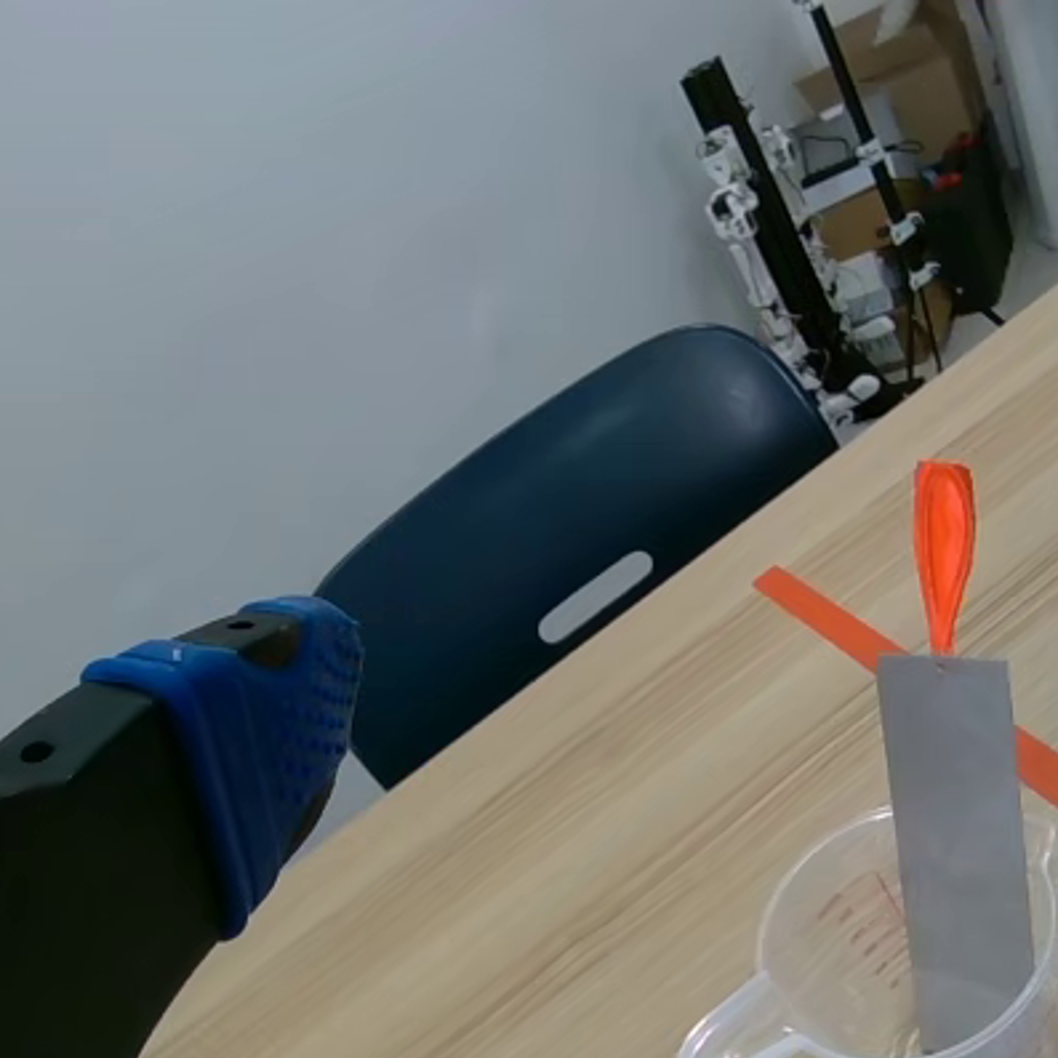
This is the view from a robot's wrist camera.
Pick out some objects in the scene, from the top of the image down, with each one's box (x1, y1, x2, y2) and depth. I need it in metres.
cardboard box: [797, 0, 983, 160], 2.111 m
black tripod: [794, 0, 1005, 392], 1.752 m
cardboard box: [818, 179, 925, 261], 2.067 m
dark blue chair: [317, 328, 837, 789], 0.790 m

